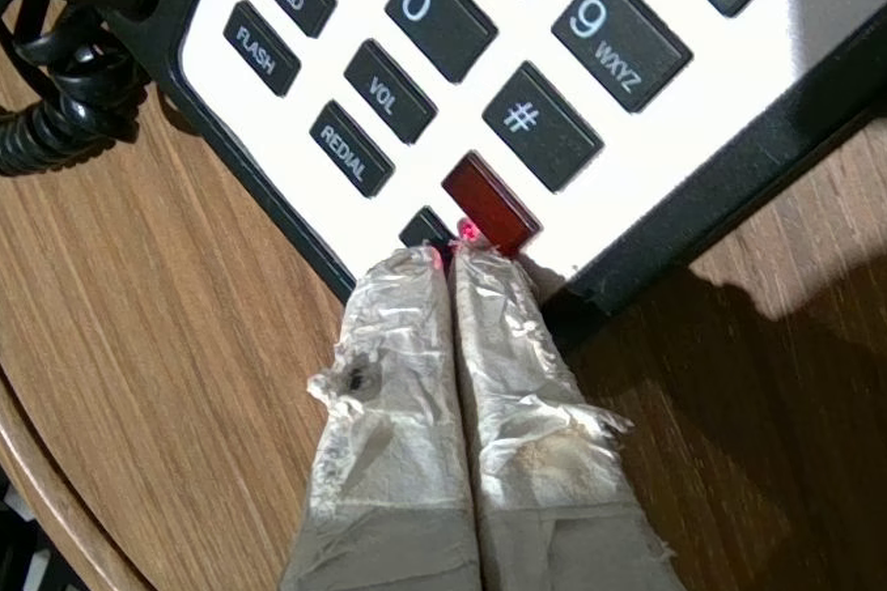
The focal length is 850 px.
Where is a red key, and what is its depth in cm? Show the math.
Position in the image: (491, 204)
Endpoints: (455, 167), (524, 244)
Span in pixels = sqrt((524 - 455)**2 + (244 - 167)**2) = 103 px
Actual span ~ 1.5 cm
Distance from the camera = focal length * actual span / span in pixels = 850 * 1.5 / 103 = 12.4 cm
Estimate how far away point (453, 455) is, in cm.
8.6
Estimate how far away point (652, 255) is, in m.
0.11
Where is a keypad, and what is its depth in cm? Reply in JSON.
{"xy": [449, 22], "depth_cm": 11.4}
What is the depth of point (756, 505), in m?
0.15
